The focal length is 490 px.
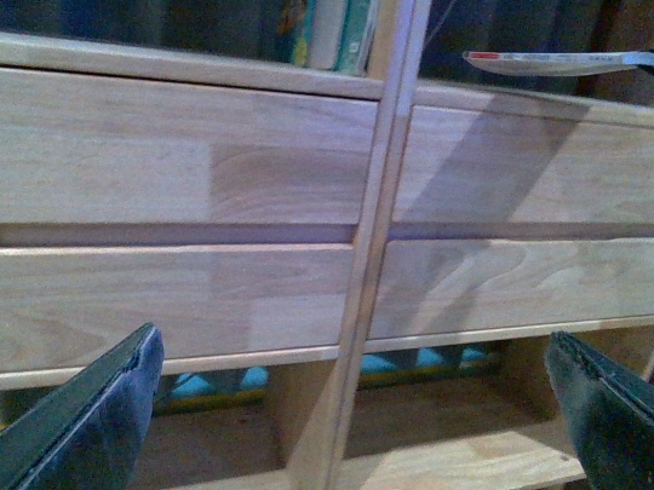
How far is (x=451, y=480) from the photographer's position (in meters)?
0.83

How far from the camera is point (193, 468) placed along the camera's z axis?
0.77 metres

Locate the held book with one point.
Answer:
[540,64]

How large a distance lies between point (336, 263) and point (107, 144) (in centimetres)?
25.4

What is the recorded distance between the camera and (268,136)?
0.44 metres

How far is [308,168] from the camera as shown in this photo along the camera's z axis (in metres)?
0.47

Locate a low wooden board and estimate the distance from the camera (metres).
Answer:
(443, 468), 0.851 metres

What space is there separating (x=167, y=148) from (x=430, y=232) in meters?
0.31

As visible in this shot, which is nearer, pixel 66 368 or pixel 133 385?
pixel 133 385

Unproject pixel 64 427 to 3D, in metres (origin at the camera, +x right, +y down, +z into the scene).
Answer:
(-0.038, 0.026, 0.067)

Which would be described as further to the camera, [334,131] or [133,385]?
[334,131]

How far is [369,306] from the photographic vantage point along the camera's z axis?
1.863ft

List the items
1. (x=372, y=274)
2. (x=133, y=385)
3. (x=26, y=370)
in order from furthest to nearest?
(x=372, y=274) → (x=26, y=370) → (x=133, y=385)

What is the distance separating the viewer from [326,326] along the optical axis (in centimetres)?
55.6

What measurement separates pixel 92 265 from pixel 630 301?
760 millimetres

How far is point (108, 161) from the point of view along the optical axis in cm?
40.3

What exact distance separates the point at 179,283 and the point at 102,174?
0.415 feet

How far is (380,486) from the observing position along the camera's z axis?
794 mm

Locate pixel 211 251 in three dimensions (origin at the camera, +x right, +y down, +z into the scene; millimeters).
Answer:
(-113, 6, 467)
